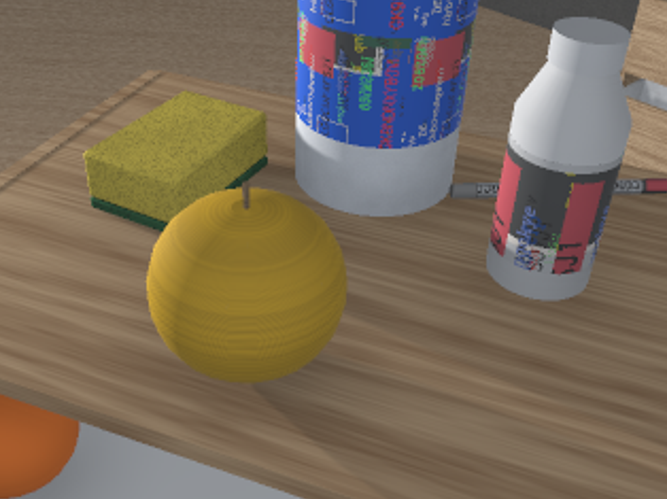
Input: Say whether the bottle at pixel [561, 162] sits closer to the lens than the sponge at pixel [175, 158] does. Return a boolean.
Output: True
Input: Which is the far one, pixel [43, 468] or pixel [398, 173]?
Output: pixel [398, 173]
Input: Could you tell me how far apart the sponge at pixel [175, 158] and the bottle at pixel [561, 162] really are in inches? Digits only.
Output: 7
